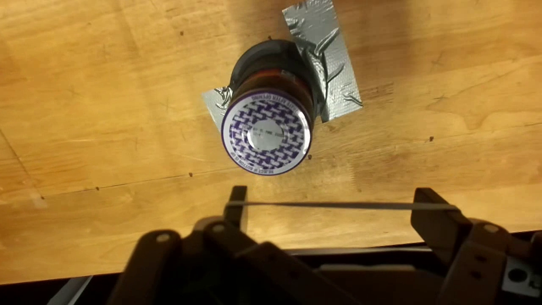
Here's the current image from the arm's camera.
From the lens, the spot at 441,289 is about 0.08 m away.
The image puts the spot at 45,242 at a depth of 0.48 m.
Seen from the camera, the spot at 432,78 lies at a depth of 0.33 m.
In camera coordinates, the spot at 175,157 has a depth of 0.39 m.
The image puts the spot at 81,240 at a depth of 0.47 m.
